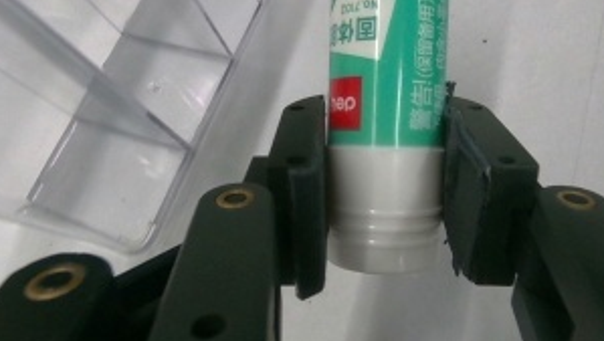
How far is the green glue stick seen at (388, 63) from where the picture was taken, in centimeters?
7.7 cm
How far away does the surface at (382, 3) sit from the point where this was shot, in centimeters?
7.6 cm
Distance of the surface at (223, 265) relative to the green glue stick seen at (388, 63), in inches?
1.8 in
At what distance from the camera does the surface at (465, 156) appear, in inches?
2.9 in
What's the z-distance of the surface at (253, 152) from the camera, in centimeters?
16.7 cm
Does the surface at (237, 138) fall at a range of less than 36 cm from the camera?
Yes
